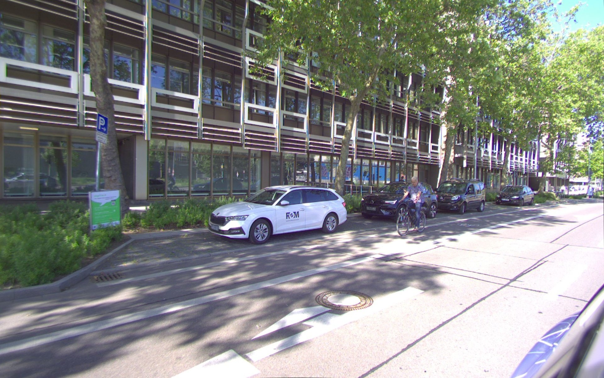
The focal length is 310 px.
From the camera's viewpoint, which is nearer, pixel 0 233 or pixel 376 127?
pixel 0 233

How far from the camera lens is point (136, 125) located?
14839mm

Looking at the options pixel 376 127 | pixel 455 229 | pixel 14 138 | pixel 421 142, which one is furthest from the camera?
pixel 421 142

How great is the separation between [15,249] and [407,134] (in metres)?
28.5

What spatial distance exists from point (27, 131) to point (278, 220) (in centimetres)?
1407

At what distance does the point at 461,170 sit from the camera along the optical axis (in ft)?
111

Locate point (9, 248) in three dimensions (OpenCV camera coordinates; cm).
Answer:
(-481, 101, 521)

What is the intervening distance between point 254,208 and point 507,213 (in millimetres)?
14975

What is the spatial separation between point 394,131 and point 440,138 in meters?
7.26

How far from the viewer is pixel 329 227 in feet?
32.5

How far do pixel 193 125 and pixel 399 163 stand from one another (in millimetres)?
22430

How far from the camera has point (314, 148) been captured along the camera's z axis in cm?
2122

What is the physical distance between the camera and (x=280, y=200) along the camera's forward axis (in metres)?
8.68

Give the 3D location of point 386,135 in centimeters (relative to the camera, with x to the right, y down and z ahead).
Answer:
(814, -436, 2862)

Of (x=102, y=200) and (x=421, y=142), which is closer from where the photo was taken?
(x=102, y=200)

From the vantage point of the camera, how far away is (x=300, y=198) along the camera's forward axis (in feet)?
30.8

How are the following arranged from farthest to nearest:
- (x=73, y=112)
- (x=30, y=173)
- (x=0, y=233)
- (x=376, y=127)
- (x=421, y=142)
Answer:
(x=421, y=142) → (x=376, y=127) → (x=30, y=173) → (x=73, y=112) → (x=0, y=233)

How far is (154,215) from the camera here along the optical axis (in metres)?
9.63

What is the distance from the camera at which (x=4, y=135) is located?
15.1m

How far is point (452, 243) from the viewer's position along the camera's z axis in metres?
8.27

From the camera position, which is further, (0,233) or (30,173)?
(30,173)

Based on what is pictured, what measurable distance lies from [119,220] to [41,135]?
1036 centimetres

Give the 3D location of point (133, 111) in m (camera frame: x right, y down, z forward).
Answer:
(-7.28, -3.14, 13.78)
